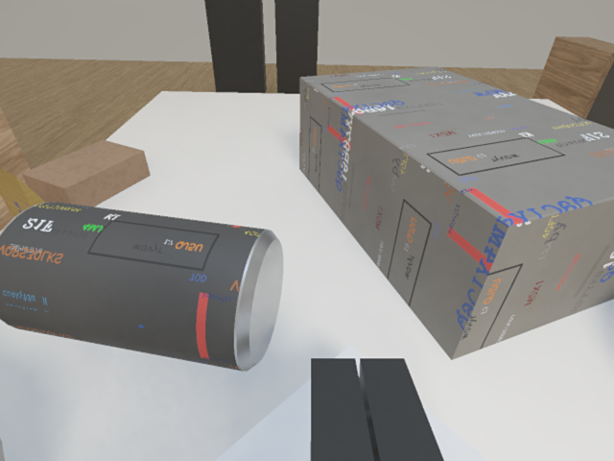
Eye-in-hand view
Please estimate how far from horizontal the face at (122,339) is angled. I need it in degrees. 85 deg
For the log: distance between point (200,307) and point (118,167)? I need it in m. 0.215 m
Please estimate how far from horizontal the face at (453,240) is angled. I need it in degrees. 90 deg
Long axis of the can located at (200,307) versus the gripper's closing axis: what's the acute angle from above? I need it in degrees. 10 deg
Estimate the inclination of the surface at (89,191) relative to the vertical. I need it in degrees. 0 deg
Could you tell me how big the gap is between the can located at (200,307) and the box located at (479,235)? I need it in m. 0.067 m
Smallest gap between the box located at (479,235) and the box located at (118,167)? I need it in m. 0.139 m
